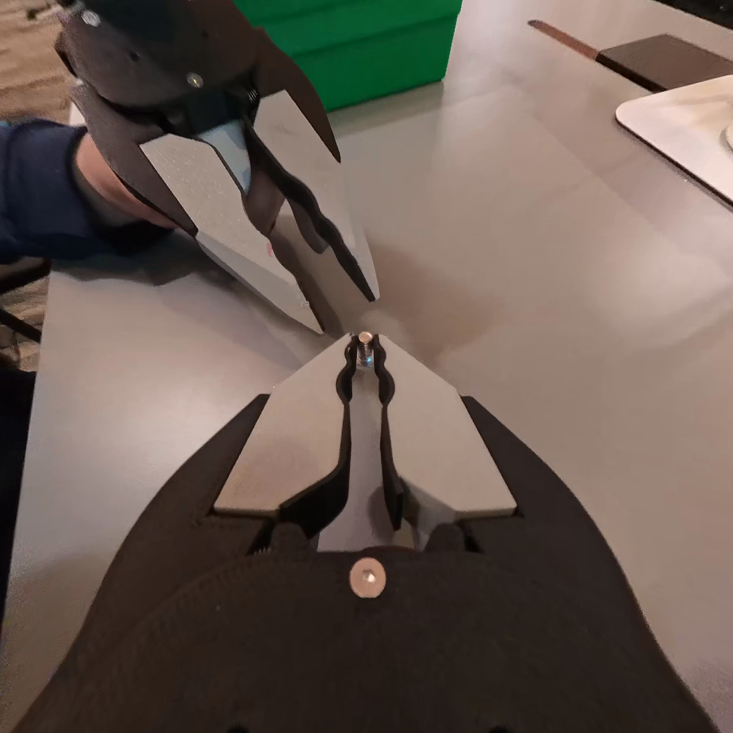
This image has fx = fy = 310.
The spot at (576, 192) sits 0.25 m from the camera.
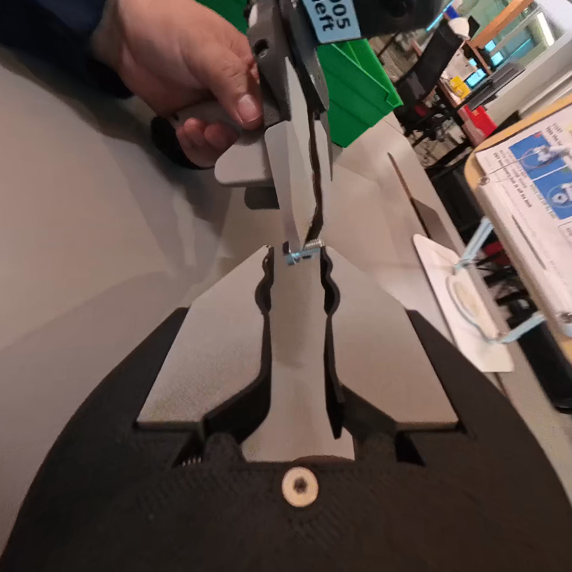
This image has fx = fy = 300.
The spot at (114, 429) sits 0.06 m from the camera.
